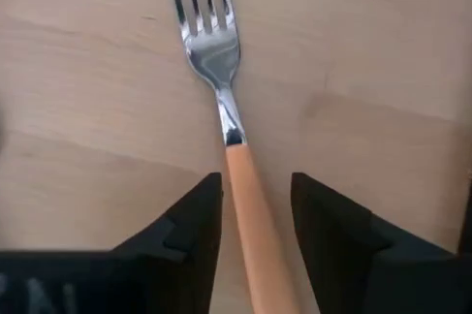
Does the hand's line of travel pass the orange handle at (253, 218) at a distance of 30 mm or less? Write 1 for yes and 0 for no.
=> 1
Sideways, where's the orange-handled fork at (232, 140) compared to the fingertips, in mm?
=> 9 mm left
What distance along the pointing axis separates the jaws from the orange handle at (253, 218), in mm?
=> approximately 10 mm
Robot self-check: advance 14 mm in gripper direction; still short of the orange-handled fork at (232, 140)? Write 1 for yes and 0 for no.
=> 1
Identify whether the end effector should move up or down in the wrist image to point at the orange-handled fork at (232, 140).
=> up
